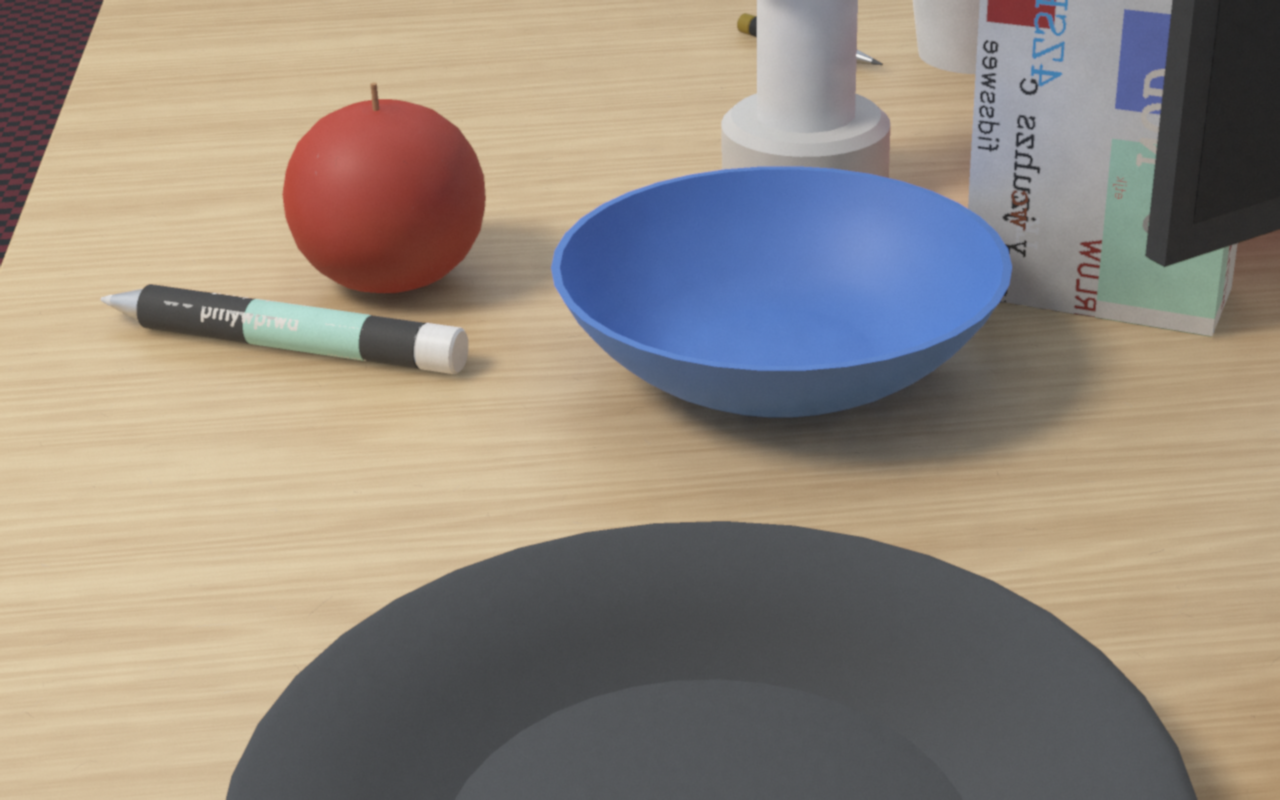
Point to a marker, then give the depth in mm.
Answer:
[296, 327], 730 mm

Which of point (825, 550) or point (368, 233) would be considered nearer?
point (825, 550)

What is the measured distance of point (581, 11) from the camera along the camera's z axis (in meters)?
1.051

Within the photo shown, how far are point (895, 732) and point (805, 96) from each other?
33.9cm

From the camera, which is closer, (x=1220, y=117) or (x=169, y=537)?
(x=1220, y=117)

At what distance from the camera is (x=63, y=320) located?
767 millimetres

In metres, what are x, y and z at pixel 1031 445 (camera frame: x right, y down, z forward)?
(0.129, 0.015, 0.669)

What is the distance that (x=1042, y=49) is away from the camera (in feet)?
2.307

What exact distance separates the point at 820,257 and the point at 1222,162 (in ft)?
0.720

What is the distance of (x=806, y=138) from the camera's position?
809 mm

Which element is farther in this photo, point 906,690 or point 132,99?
point 132,99

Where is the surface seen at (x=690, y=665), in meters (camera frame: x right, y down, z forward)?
(0.014, 0.074, 0.564)

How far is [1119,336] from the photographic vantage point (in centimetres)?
73.2

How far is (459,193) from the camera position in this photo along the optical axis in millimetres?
748

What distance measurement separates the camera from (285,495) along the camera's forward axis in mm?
656

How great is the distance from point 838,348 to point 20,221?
0.356 metres

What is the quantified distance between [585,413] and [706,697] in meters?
0.166

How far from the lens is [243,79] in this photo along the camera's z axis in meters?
0.981
